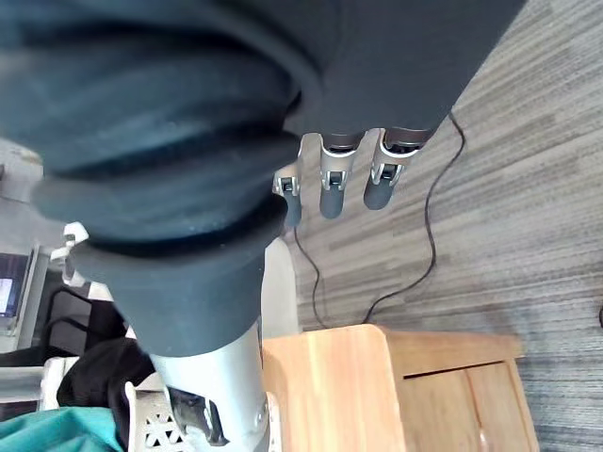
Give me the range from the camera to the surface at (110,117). roughly 4.1 centimeters
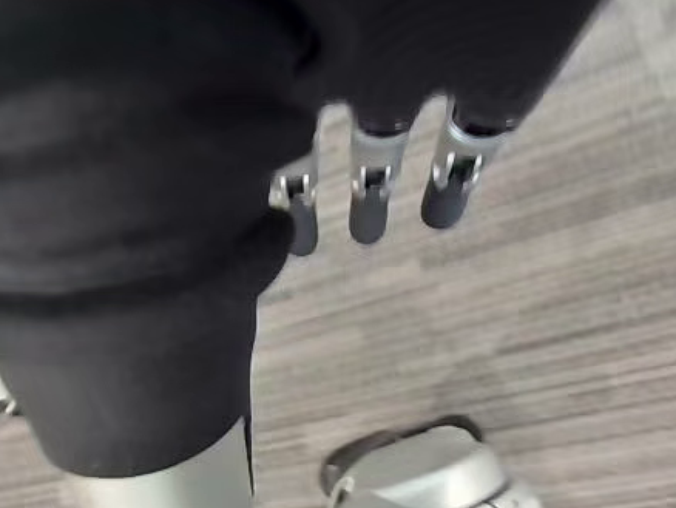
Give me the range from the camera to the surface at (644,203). roughly 47.3 centimeters
